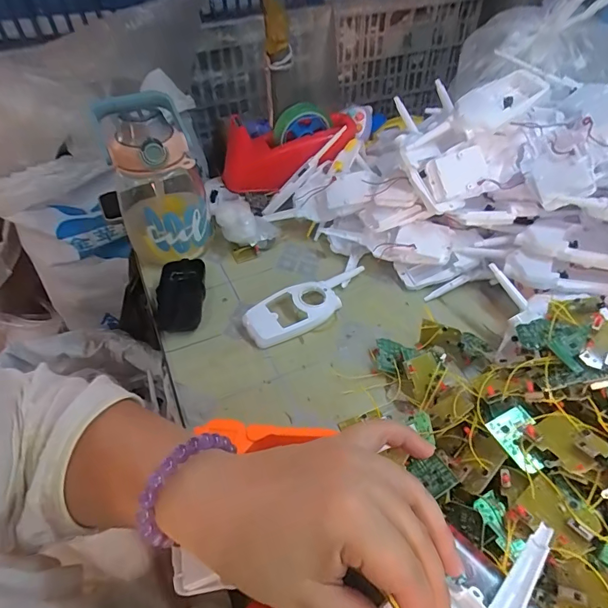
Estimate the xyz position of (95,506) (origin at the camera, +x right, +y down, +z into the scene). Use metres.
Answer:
(-0.132, 0.129, 0.262)

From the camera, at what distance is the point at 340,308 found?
48.3 centimetres

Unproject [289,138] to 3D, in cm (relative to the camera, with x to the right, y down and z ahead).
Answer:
(-2.2, -24.4, 60.9)

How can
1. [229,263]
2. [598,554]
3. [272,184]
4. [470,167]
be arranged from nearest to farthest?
[598,554]
[470,167]
[229,263]
[272,184]

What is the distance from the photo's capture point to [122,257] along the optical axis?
75.4 cm

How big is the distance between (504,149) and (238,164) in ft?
1.157

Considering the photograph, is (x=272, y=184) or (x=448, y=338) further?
(x=272, y=184)

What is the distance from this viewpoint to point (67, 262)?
74.5 cm

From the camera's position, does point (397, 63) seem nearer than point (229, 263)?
No

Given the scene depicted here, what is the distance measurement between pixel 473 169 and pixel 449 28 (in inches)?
41.93

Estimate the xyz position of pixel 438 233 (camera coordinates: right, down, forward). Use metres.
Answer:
(0.163, -0.085, 0.499)

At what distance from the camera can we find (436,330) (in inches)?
16.84

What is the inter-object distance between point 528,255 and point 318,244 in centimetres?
26.1

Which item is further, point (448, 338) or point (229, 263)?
point (229, 263)

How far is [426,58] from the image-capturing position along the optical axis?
1285mm

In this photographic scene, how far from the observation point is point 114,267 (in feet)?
2.525

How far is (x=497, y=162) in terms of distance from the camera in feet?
1.617

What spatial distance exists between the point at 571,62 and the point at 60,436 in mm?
812

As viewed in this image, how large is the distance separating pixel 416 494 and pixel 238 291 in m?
0.368

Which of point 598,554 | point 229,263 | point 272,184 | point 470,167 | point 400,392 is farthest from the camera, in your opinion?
point 272,184

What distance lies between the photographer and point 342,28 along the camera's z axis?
3.559 feet

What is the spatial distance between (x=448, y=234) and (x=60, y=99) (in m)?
0.593

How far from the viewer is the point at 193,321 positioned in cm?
46.9
